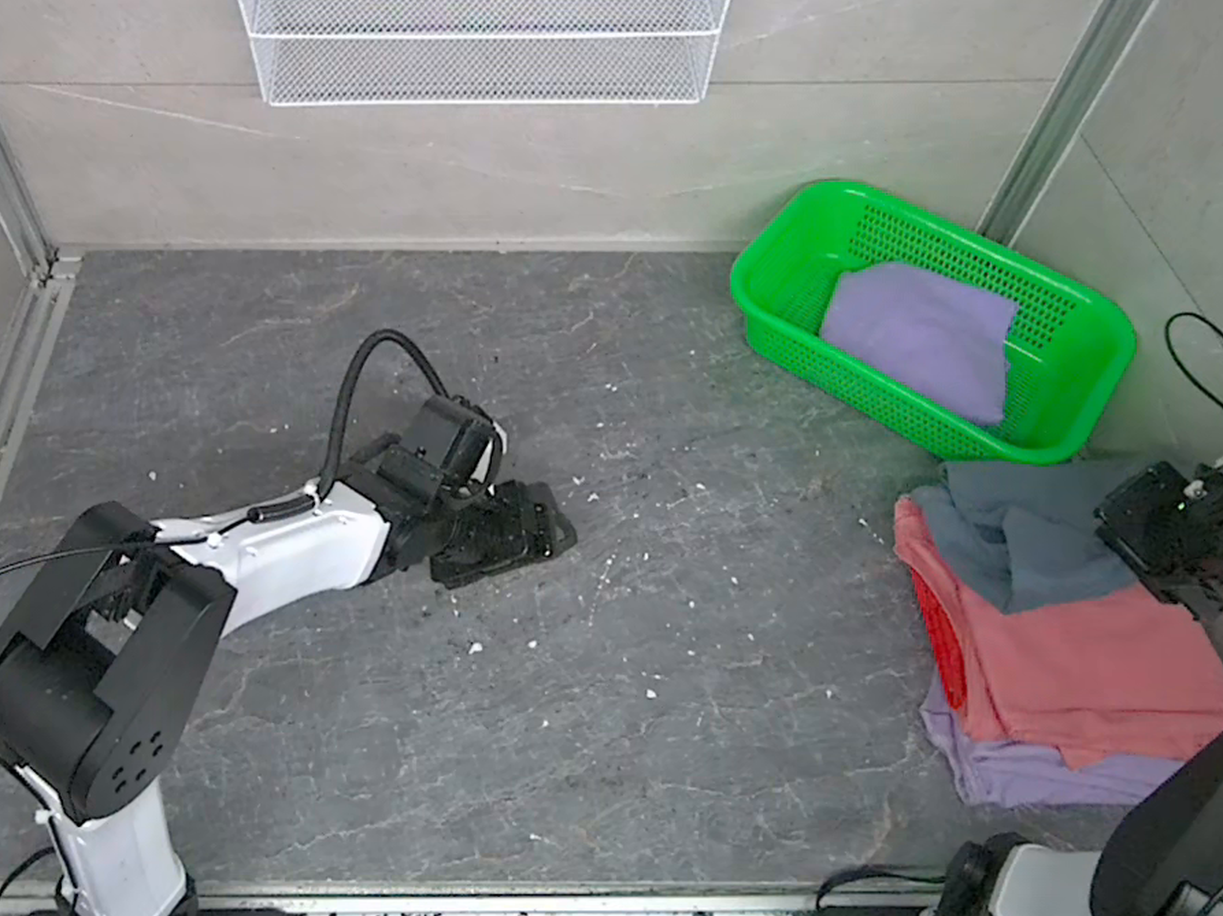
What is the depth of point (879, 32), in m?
1.035
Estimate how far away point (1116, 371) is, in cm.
100.6
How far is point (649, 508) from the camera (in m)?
1.005
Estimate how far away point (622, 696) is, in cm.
88.7
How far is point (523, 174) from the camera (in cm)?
117.9
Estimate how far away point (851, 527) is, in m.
0.992
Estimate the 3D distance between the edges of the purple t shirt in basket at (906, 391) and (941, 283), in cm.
15.8
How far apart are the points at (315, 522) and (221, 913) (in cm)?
37.4
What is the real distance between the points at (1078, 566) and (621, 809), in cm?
40.8
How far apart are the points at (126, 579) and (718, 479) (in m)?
0.661
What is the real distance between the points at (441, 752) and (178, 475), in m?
0.390
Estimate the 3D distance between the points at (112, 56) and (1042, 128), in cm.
102.0
